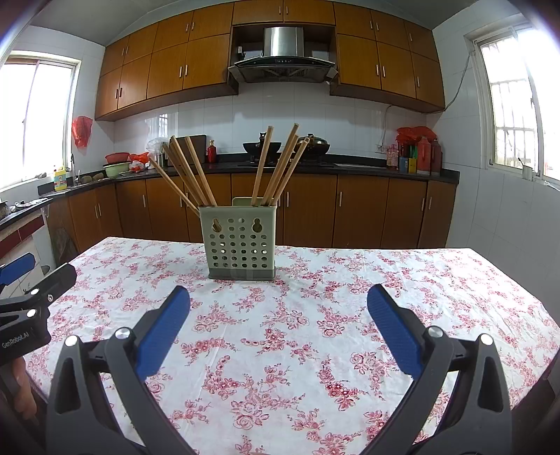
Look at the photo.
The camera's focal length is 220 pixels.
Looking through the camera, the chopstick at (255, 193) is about 0.335m away.
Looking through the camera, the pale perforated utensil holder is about 0.360m away.
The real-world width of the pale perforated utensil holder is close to 0.127m.
